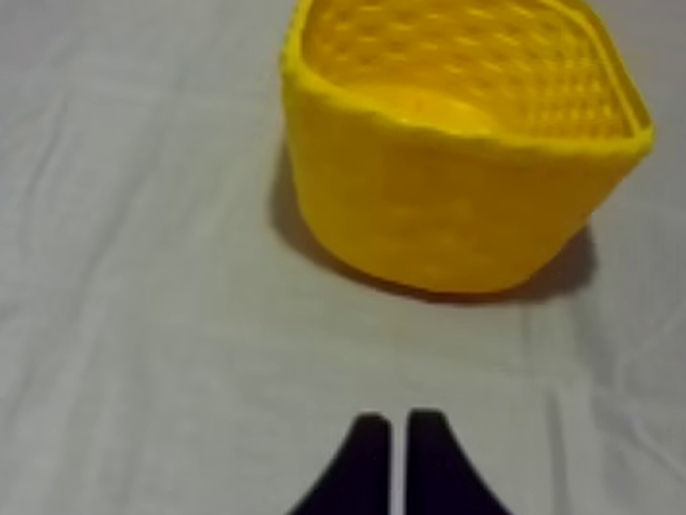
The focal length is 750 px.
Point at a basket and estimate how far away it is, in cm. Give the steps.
Position in the image: (463, 159)
Edges: (282, 69), (617, 181)
Size in pixels = √((617 − 282)² + (181 − 69)²) = 353 px
Actual size ≈ 15.6 cm
Distance = focal length × actual size ÷ size in pixels = 750 × 15.6 ÷ 353 = 33.1 cm
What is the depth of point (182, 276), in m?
0.35
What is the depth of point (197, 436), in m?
0.29
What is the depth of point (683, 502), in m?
0.33
